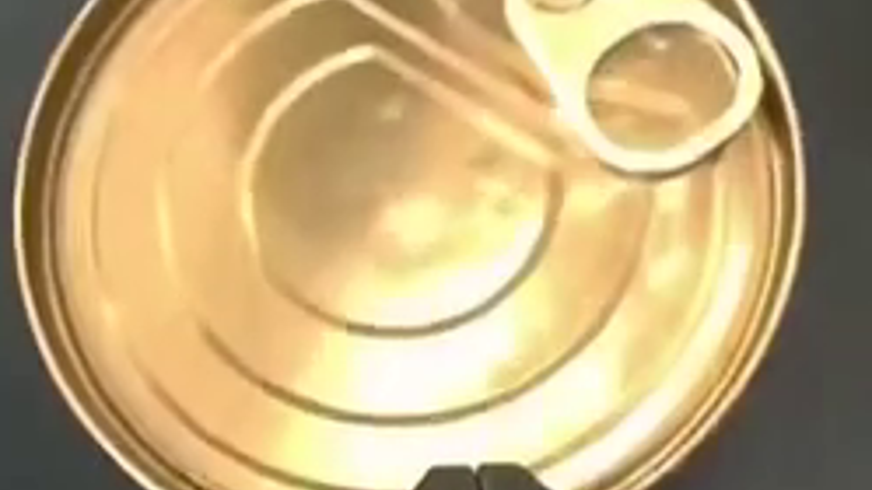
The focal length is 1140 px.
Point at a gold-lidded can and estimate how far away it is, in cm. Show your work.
Pixel: (411, 187)
Opposite edges: (15, 267), (796, 119)
Size in pixels = √((796 - 15)² + (267 - 119)²) = 795 px
Actual size ≈ 7.7 cm
Depth = focal length × actual size / size in pixels = 1140 × 7.7 / 795 = 11.0 cm
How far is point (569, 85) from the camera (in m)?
0.11
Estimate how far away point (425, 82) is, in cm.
11.3
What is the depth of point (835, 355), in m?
0.14
